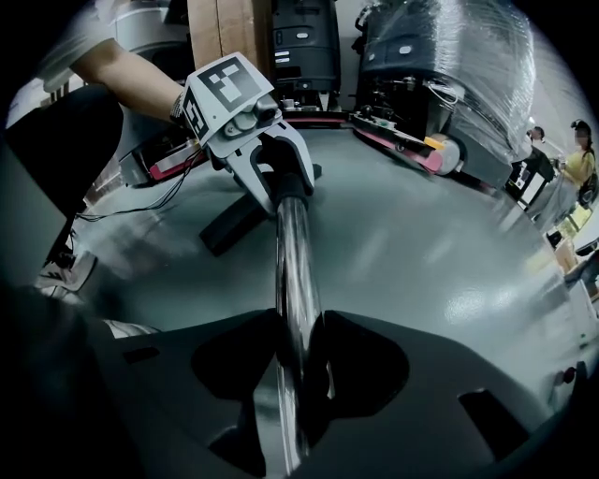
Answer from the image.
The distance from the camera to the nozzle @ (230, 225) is 7.1 inches.
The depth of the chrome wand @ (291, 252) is 4.5 inches.
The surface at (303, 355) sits 2.9 inches from the camera.
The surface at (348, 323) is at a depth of 2.8 inches.
